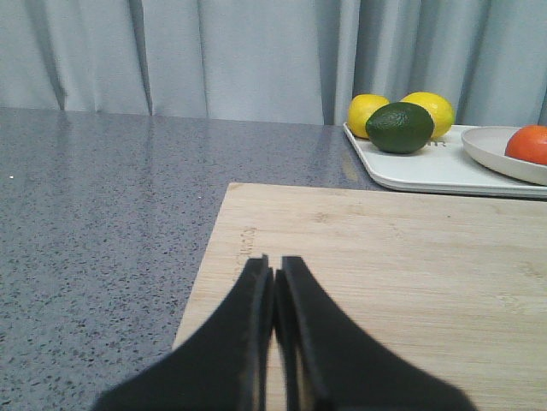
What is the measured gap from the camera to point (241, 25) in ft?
2.087

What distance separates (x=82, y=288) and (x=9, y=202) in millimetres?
161

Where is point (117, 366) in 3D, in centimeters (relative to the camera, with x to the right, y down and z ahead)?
(-7.5, 8.6, 20.3)

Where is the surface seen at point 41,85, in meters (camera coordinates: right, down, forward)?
(-0.366, -0.159, 0.664)

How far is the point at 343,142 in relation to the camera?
1.964 ft

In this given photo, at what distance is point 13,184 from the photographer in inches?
15.86

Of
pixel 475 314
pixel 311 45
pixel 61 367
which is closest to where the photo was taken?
pixel 61 367

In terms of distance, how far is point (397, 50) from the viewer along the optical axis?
0.678m

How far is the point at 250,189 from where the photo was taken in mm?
373

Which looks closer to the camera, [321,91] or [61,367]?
[61,367]

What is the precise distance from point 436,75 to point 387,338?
585 mm

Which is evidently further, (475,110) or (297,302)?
(475,110)

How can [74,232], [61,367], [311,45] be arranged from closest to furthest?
1. [61,367]
2. [74,232]
3. [311,45]

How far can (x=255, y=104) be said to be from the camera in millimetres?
683

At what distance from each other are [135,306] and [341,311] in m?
0.187

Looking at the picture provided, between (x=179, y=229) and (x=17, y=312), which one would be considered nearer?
(x=17, y=312)

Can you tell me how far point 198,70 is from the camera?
65.6 cm

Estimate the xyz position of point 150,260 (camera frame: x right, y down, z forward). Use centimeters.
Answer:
(-8.5, 5.1, 28.9)

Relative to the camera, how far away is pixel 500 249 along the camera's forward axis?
300 mm

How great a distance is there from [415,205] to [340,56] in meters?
0.371

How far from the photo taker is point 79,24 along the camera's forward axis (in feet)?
2.067

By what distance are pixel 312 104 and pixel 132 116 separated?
29.3 cm

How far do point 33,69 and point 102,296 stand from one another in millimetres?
543
